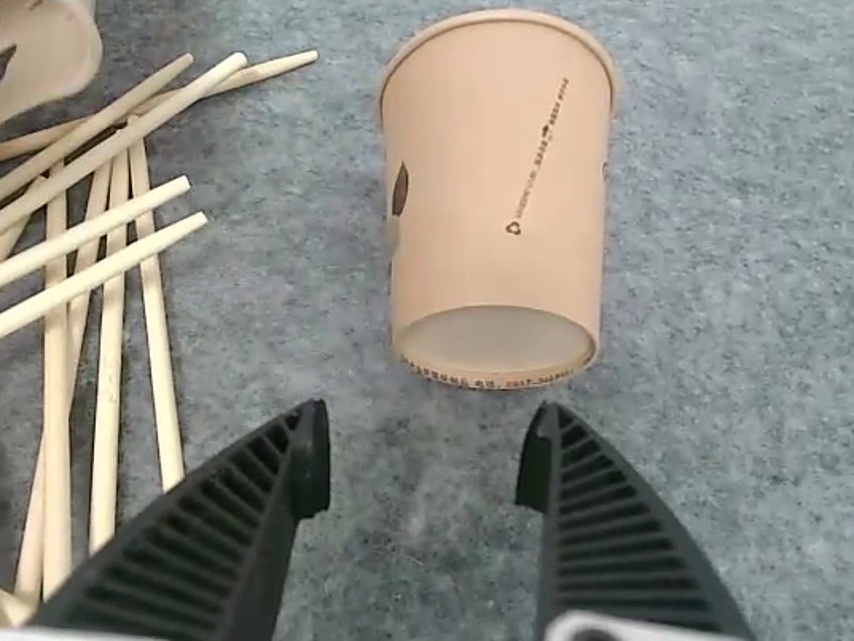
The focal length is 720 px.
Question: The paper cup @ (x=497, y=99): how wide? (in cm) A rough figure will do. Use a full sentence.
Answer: The breadth of the paper cup @ (x=497, y=99) is about 5 cm.

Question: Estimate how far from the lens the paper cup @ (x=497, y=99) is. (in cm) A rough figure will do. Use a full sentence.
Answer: The depth at the paper cup @ (x=497, y=99) is 18 cm.

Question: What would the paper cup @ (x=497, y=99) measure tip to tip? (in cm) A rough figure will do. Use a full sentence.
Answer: From one end to the other, the paper cup @ (x=497, y=99) is roughly 10 cm.

